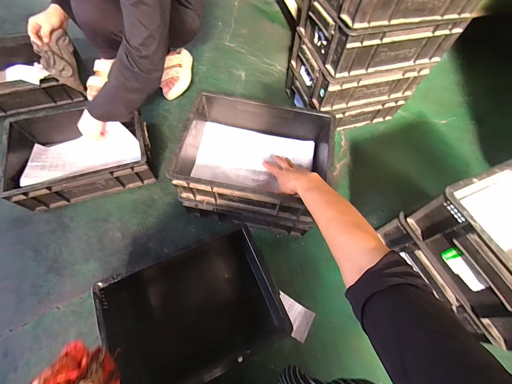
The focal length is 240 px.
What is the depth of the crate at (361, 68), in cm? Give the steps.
Opposite edges: (294, 38), (454, 41)
Real size ≈ 49.2 cm
Apparent size = √((454 − 294)² + (41 − 38)²) = 160 px
Depth = focal length × real size ÷ apparent size = 240 × 49.2 ÷ 160 = 73.8 cm
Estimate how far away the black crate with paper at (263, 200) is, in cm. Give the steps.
Opposite edges: (178, 148), (332, 177)
Real size ≈ 38.3 cm
Apparent size = √((332 − 178)² + (177 − 148)²) = 157 px
Depth = focal length × real size ÷ apparent size = 240 × 38.3 ÷ 157 = 58.5 cm
